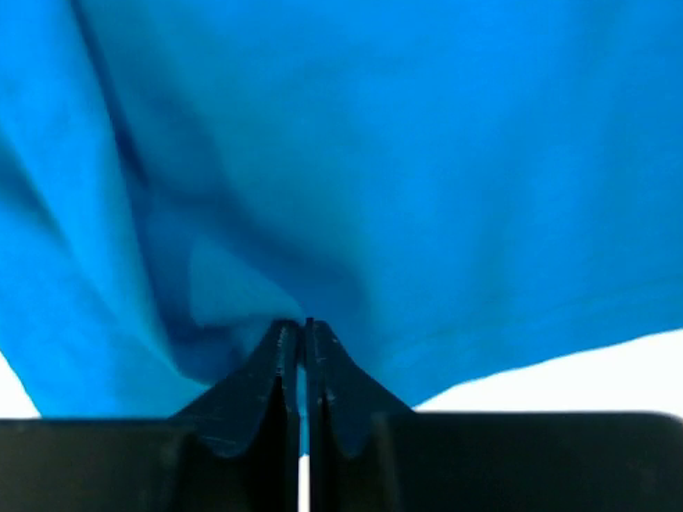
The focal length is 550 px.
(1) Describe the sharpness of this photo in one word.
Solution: Soft
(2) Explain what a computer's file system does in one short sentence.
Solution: It organizes how data is stored, named and retrieved on a storage device.
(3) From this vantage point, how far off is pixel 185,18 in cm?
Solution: 12.8 cm
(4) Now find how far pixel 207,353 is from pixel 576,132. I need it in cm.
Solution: 12.3 cm
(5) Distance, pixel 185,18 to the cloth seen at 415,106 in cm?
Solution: 6.1 cm
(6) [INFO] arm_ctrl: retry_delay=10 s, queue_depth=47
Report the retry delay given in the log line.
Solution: 10 seconds
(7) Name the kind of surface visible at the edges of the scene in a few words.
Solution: A plain, bright white surface
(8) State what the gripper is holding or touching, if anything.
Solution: The gripper's fingertips are pinching or touching a piece of blue fabric.
